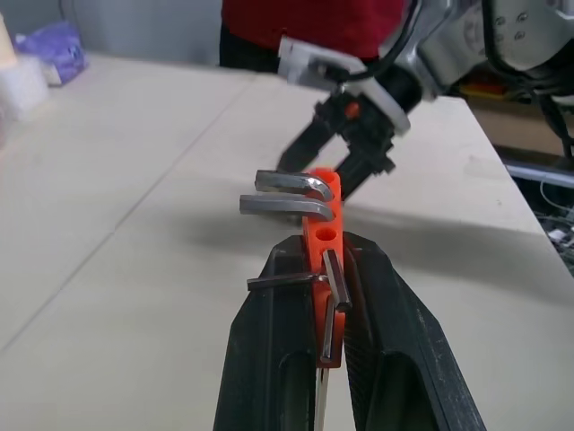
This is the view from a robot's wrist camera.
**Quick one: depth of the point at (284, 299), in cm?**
roughly 7 centimetres

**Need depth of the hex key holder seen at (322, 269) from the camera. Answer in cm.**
roughly 7 centimetres

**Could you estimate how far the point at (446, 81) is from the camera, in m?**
roughly 0.25 metres

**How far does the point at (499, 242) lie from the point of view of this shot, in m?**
roughly 0.32 metres

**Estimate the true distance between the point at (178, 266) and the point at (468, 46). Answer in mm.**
roughly 257 millimetres

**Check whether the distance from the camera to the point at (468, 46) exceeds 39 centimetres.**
no

